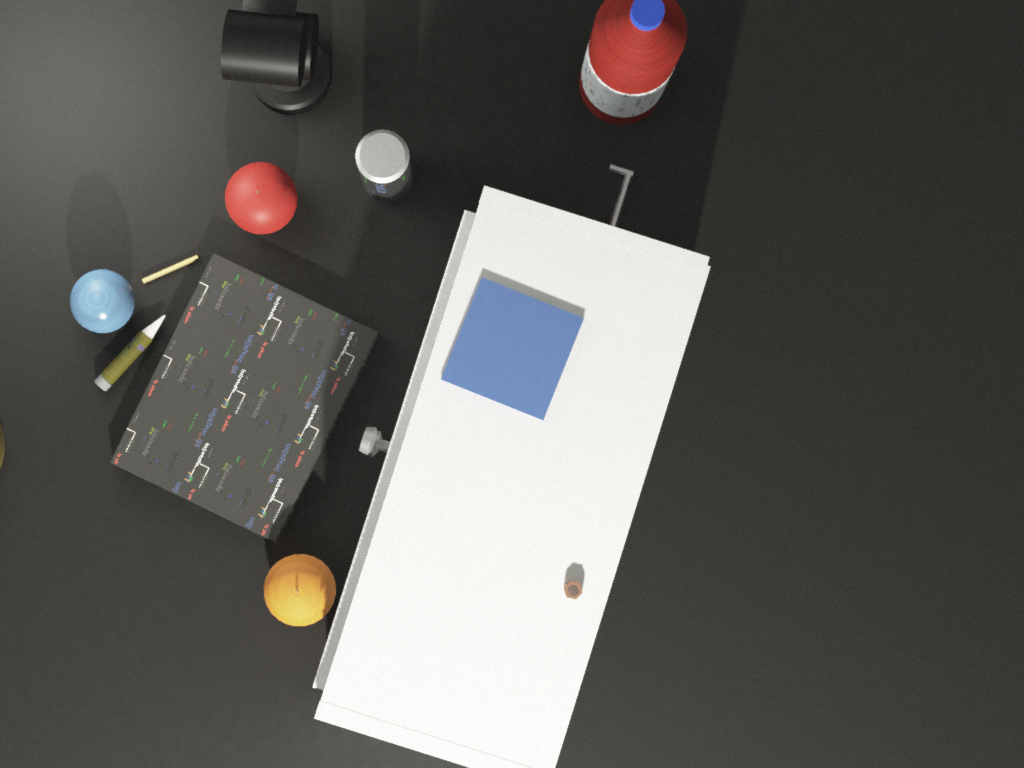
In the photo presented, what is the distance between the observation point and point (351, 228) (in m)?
2.063

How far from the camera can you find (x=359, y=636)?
1.835 metres

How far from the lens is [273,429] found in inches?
79.76

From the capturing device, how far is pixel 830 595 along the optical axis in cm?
205.2

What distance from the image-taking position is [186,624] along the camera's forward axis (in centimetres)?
203.4

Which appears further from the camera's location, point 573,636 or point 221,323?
point 221,323

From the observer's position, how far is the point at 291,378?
202.9cm

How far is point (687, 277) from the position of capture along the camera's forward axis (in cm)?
186.2

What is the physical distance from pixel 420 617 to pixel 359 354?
324 millimetres

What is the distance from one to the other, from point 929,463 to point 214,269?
0.772 meters

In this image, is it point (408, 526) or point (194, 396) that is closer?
point (408, 526)

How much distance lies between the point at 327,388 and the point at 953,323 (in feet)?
2.163

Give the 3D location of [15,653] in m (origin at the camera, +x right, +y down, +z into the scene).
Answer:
(-0.511, 0.278, 2.028)

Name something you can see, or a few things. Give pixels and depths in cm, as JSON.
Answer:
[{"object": "box", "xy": [244, 397], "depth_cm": 202.7}]

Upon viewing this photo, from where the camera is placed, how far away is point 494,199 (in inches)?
73.31

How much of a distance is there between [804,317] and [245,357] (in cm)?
58.5

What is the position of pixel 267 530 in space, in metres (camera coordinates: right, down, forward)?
(-0.251, 0.150, 2.020)
